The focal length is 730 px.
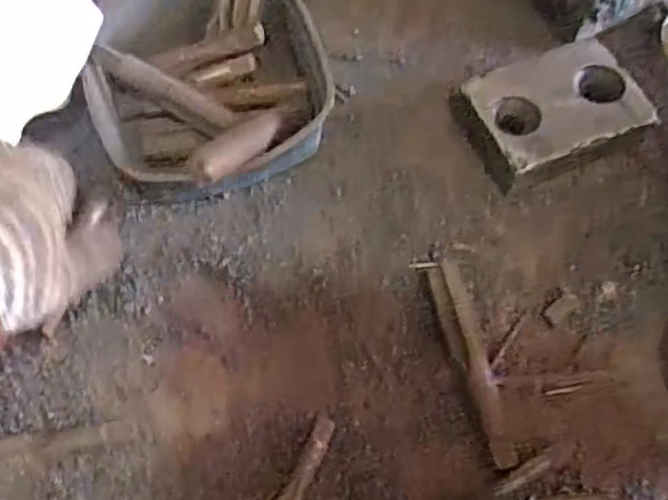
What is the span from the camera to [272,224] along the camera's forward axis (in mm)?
468

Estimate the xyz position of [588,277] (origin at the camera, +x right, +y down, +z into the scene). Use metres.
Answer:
(0.149, 0.016, 0.452)

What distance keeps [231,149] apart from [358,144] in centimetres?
11.1

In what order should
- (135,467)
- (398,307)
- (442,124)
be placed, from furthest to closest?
(442,124) → (398,307) → (135,467)

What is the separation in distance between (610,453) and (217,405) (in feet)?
0.706

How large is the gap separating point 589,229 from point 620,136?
0.199 feet

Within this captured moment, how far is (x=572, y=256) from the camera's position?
460 mm

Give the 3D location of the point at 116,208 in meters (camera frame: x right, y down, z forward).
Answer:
(-0.142, -0.027, 0.464)

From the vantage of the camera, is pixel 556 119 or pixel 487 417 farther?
pixel 556 119

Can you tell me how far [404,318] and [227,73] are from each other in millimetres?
189

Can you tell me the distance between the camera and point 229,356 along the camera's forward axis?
0.430 m

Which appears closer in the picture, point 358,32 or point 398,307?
point 398,307

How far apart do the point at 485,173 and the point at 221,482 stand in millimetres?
250

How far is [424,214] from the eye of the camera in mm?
474

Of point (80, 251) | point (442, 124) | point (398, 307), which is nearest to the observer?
point (80, 251)

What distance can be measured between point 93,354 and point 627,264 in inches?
12.70

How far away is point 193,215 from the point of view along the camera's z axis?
0.468 metres

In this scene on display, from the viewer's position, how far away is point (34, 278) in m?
0.320

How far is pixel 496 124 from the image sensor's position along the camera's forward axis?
18.46 inches

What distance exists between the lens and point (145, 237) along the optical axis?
1.511 feet

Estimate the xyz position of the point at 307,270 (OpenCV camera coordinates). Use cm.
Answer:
(-1.8, 1.3, 45.5)

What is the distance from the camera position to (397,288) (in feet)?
1.466

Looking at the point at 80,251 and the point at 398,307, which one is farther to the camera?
the point at 398,307
